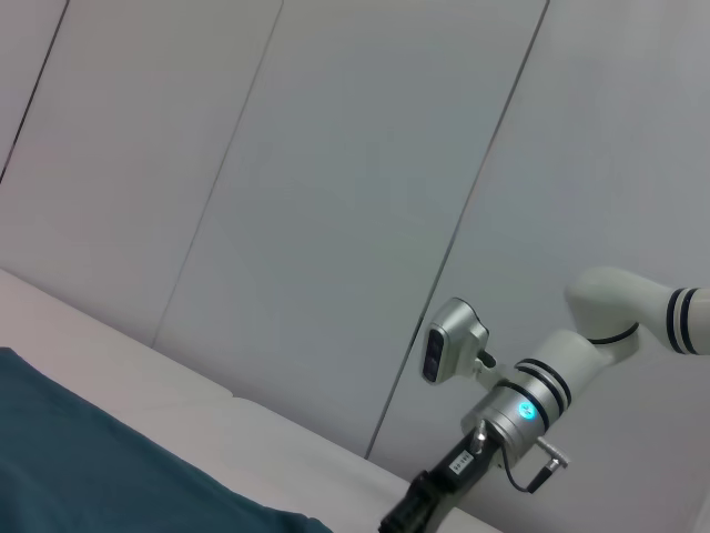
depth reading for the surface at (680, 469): 813 millimeters
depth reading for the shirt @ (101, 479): 561 millimeters
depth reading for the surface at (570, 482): 853 millimeters
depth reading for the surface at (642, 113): 853 millimeters
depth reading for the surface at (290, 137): 1016 millimeters
